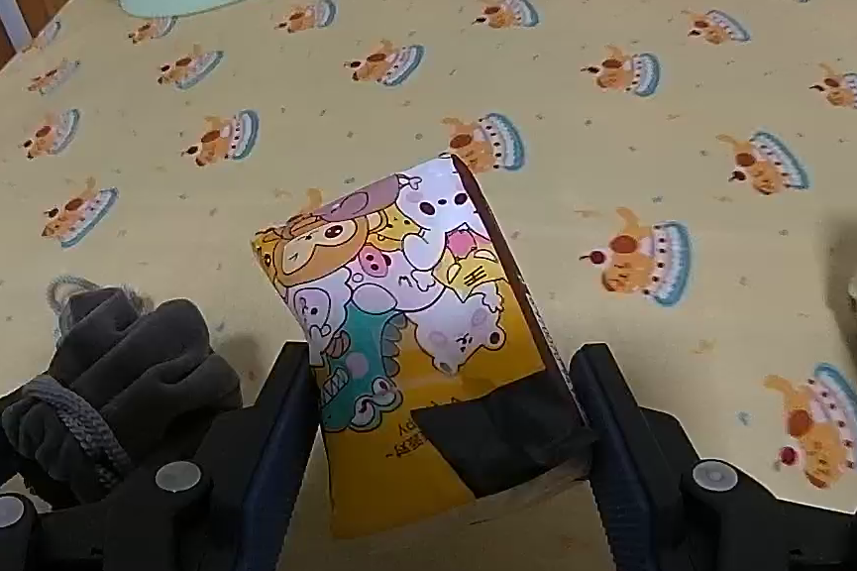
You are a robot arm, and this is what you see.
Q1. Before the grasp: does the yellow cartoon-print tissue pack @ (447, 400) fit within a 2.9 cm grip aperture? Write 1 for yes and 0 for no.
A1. 0

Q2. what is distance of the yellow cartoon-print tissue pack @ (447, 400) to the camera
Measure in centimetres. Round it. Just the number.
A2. 10

